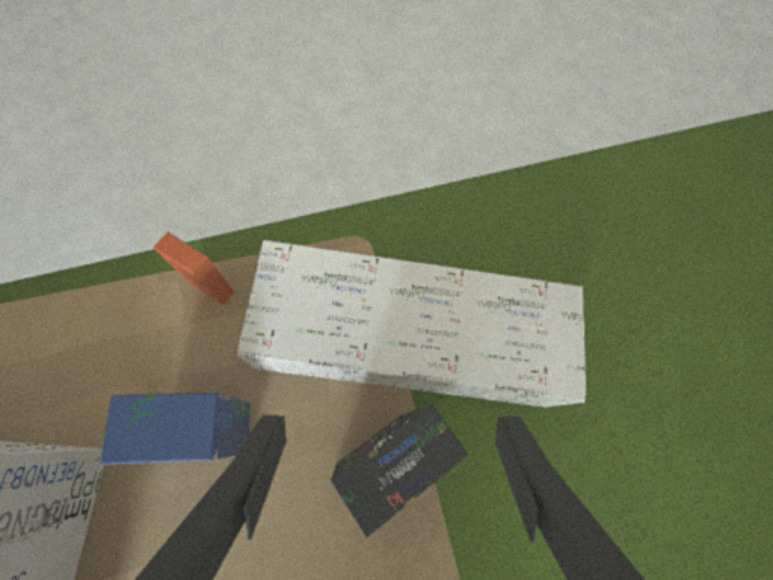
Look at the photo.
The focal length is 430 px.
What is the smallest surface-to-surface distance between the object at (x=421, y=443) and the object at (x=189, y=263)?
14 cm

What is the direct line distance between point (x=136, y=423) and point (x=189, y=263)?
9 cm

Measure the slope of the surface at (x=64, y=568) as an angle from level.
90 degrees

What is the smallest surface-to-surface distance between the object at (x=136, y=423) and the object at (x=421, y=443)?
6 cm

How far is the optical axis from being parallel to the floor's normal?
19 degrees

